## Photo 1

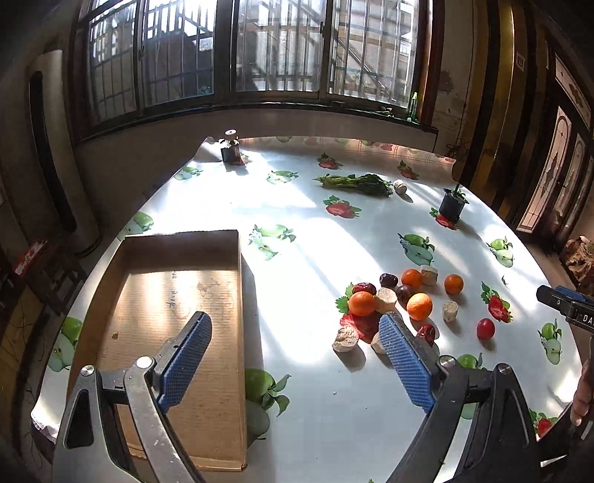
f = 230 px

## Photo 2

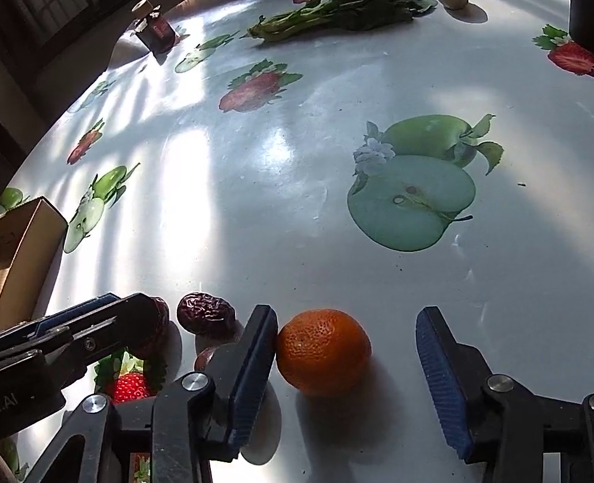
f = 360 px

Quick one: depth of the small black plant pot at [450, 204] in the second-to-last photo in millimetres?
447mm
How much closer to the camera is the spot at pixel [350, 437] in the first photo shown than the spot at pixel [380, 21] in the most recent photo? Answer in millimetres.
108mm
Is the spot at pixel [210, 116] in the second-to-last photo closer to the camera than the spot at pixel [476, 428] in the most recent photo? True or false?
False
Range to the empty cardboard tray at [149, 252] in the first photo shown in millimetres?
322mm
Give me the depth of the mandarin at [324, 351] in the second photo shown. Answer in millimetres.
107mm
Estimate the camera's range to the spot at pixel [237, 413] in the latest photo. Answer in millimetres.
76mm
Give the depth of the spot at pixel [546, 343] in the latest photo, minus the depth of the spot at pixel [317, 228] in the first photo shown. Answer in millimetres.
-303mm
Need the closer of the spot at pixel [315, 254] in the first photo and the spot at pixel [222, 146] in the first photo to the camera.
The spot at pixel [315, 254] in the first photo
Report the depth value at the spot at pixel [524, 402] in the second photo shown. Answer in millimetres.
62mm
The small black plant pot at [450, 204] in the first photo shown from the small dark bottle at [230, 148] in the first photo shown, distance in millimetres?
617mm
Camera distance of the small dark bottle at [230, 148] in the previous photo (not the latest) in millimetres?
608mm
